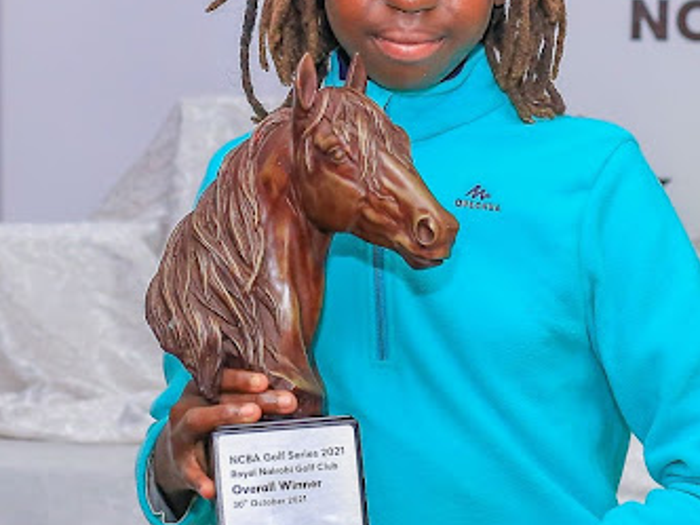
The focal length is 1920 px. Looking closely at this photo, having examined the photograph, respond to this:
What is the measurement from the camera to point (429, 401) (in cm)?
117

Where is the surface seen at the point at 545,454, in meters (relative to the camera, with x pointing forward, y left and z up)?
(1.17, -0.12, -0.12)

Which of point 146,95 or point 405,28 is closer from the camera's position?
point 405,28

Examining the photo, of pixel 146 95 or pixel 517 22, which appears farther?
pixel 146 95

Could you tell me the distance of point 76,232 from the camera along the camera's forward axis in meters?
3.27

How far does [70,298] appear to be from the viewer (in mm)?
3248

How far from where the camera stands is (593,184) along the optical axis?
1173mm

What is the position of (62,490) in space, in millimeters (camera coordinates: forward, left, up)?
(2847, 423, -335)

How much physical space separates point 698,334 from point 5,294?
2245 mm

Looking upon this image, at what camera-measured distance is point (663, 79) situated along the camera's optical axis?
3824 millimetres

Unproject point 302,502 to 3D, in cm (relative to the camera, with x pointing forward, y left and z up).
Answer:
(108, 3, -13)

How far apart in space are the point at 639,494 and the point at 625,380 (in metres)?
1.68

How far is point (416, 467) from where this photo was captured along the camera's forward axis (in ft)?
3.84

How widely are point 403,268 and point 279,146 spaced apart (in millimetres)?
108

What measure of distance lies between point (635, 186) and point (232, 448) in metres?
0.30

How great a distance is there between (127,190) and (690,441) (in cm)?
247

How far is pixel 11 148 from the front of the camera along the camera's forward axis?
3833mm

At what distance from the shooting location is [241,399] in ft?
3.64

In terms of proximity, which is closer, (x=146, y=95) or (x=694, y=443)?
(x=694, y=443)

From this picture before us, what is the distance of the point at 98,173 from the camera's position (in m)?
3.85

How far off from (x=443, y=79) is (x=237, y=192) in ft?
0.54
